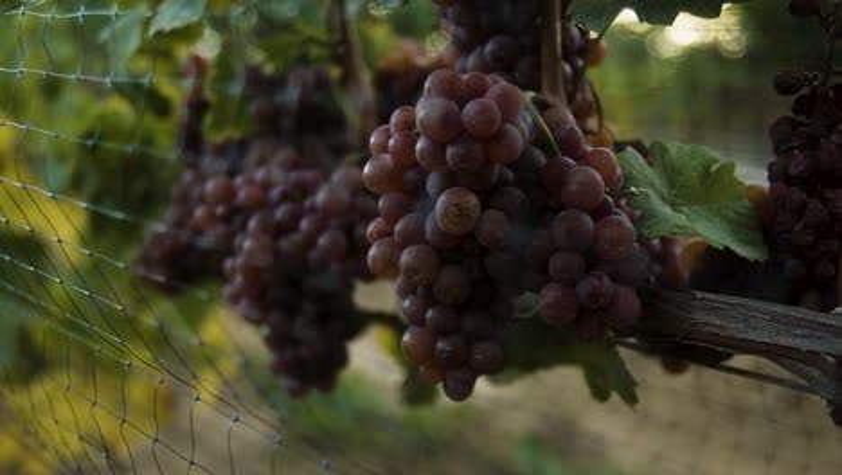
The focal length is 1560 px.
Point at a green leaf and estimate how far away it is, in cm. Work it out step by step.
Position in the image: (691, 198)
Opposite edges: (619, 155), (765, 245)
Size in the image = sqrt((765 - 619)^2 + (245 - 155)^2) = 172 px
Real size ≈ 7.2 cm
Distance = focal length * real size / size in the image = 1560 * 7.2 / 172 = 65.3 cm
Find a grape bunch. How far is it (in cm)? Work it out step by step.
Position in the image: (450, 222)
Opposite edges: (450, 71), (450, 394)
Size in the image = 394 - 71 = 323 px
Real size ≈ 12.8 cm
Distance = focal length * real size / size in the image = 1560 * 12.8 / 323 = 61.8 cm
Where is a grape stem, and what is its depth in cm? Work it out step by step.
Position in the image: (540, 121)
Opposite edges: (526, 92), (555, 153)
Size in the image = sqrt((555 - 526)^2 + (153 - 92)^2) = 68 px
Real size ≈ 2.7 cm
Distance = focal length * real size / size in the image = 1560 * 2.7 / 68 = 61.9 cm
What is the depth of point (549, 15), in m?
0.678
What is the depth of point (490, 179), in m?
0.603
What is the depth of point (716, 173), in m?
0.659
